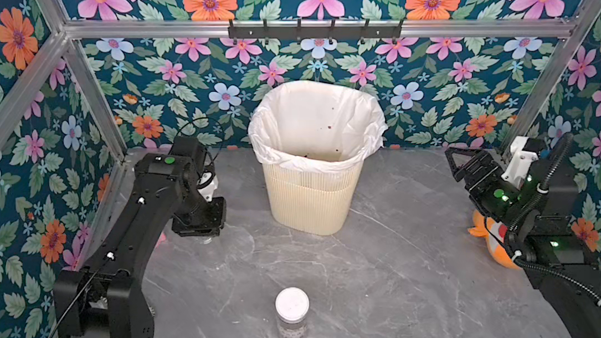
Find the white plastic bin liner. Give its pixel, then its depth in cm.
(308, 125), 98.7 cm
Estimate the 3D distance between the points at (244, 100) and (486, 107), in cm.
68.4
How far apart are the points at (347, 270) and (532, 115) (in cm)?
68.9
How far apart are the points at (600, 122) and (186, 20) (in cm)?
96.2
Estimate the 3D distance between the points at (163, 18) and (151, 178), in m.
0.520
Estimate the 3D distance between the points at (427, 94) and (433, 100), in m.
0.023
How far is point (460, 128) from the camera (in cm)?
120.9
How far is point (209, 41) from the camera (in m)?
0.993
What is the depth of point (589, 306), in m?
0.487
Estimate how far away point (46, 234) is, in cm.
92.6
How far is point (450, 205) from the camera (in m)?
1.098
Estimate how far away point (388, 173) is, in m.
1.175
